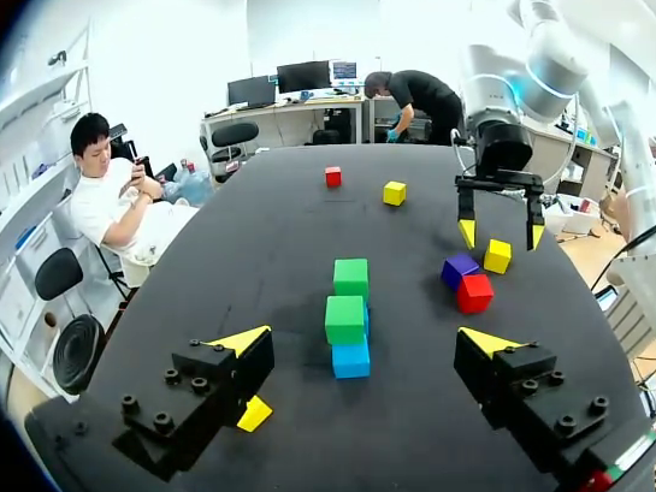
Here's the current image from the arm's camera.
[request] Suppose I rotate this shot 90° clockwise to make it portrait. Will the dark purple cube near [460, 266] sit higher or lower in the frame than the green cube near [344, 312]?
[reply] Lower
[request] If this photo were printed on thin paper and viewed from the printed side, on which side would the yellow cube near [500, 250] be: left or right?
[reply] Right
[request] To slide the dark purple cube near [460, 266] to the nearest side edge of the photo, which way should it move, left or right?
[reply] Right
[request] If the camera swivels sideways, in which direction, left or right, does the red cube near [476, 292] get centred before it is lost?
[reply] Right
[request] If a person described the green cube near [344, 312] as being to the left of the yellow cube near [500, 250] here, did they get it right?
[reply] Yes
